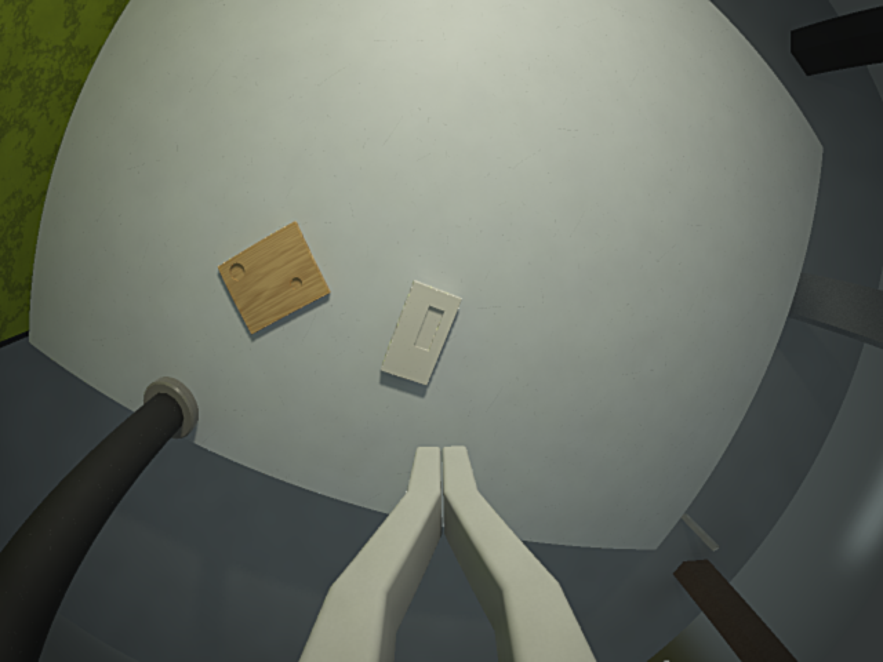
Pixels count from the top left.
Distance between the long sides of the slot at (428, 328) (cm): 2
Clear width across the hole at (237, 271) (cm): 2
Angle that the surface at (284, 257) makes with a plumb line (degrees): 90
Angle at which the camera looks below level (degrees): 73
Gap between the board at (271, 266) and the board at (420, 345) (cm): 9
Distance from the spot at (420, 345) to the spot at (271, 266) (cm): 20
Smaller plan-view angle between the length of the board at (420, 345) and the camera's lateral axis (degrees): 68
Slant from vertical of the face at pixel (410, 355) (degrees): 89
